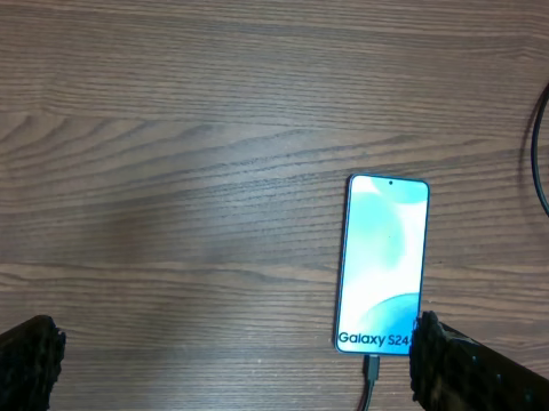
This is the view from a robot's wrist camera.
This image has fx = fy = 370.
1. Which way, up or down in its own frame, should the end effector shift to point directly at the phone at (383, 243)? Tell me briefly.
It's down in the gripper's frame.
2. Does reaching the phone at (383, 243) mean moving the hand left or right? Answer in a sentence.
To reach the phone at (383, 243), the hand has to go right.
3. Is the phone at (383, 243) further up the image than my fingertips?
Yes.
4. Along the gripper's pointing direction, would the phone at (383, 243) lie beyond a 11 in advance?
No.
